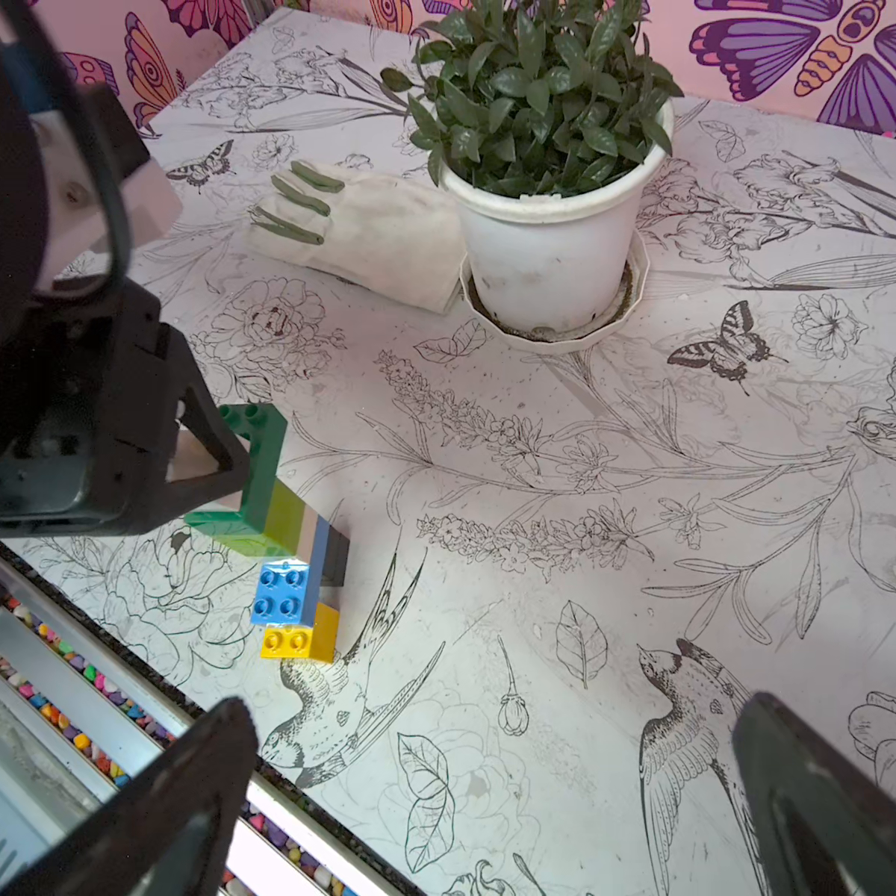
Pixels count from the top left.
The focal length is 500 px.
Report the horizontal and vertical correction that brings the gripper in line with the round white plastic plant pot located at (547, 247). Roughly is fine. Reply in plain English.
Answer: About 3 cm right and 4 cm up.
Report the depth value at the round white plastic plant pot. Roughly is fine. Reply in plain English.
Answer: The camera is 35 cm from the round white plastic plant pot.
